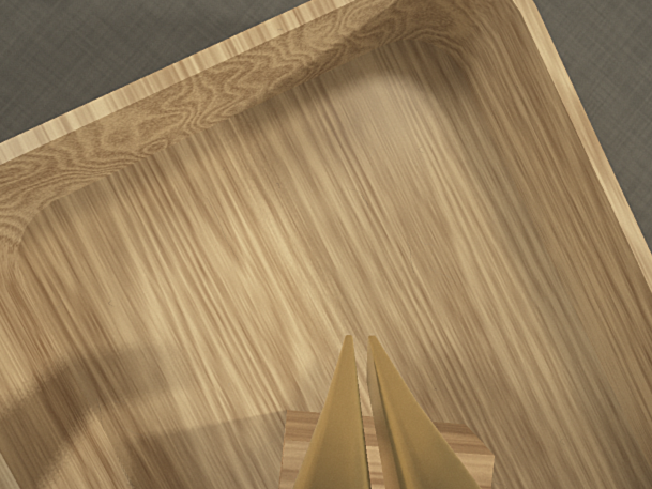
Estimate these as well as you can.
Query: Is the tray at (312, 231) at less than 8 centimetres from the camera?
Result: No.
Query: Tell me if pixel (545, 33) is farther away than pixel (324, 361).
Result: No.
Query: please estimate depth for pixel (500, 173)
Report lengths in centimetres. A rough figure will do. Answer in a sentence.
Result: The distance between the lens and pixel (500, 173) is 16 centimetres.
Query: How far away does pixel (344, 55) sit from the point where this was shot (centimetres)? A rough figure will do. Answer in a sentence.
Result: Along the camera's viewing axis, pixel (344, 55) is 15 centimetres out.
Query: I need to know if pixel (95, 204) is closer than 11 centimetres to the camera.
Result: No.
